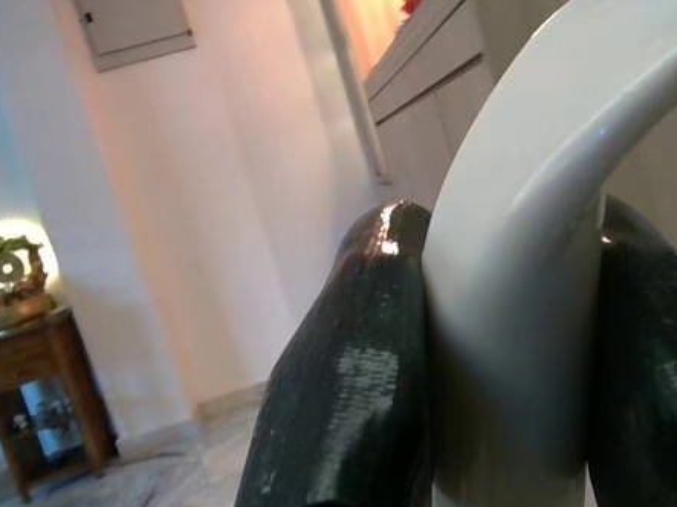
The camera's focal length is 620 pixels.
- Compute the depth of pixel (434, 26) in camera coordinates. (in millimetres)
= 1118
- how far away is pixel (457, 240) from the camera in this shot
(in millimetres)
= 65
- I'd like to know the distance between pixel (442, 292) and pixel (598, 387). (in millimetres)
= 20
